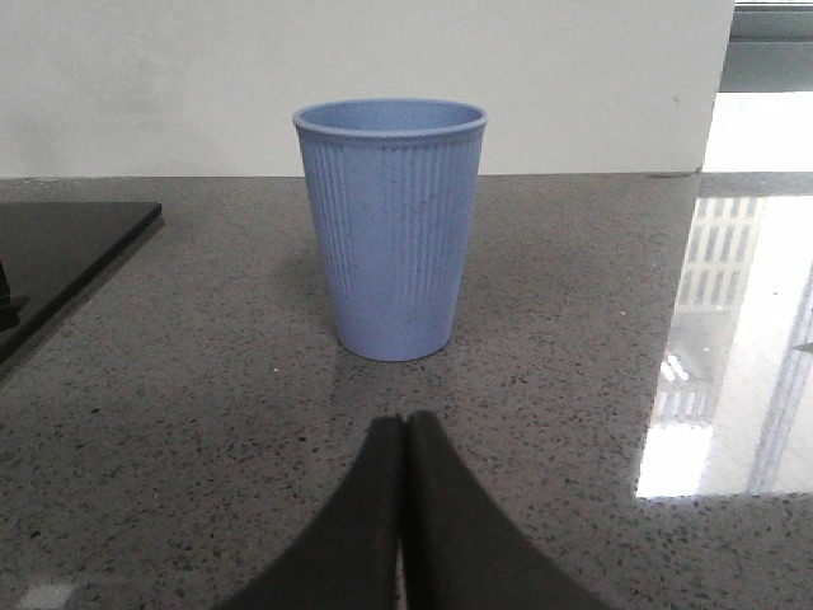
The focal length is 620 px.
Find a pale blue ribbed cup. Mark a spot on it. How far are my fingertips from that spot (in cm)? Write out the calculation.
Where the fingertips would meet: at (415, 460), depth: about 11.7 cm
Pale blue ribbed cup: at (390, 164), depth: about 23.0 cm
Ahead = object depth - fingertip depth = 23.0 - 11.7 = 11.3 cm
Right of the fingertips: about -0.8 cm
Down from the fingertips: about -7.9 cm
Distance = sqrt(ahead^2 + right^2 + down^2) = sqrt(11.3^2 + (-0.8)^2 + (-7.9)^2) = 13.8 cm
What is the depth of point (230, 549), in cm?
19.0
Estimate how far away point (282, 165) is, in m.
0.561
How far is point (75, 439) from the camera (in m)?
0.235
